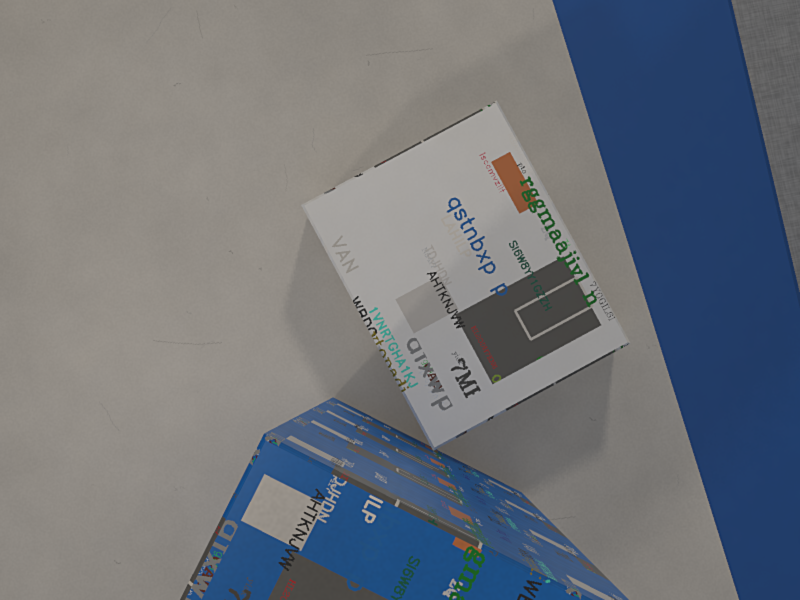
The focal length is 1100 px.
Q1. At what distance from the camera does point column 454, row 223 appear?
A1. Roughly 34.7 cm.

Q2. Say how far the box at column 465, row 275 is from point column 581, row 364.
A2. Roughly 4.6 cm.

Q3. How far off is the box at column 465, row 275 from whoever took this picture?
A3. Roughly 34.6 cm.

Q4. From the viewpoint of this shot, is point column 580, row 422 under 70 cm away?
A4. Yes.

Q5. At what distance from the camera does point column 540, row 426 appear?
A5. Roughly 36.9 cm.

Q6. Point column 365, row 106 — depth?
A6. Roughly 37.5 cm.

Q7. What distance separates point column 521, row 552 from the camera?
A7. Roughly 18.8 cm.

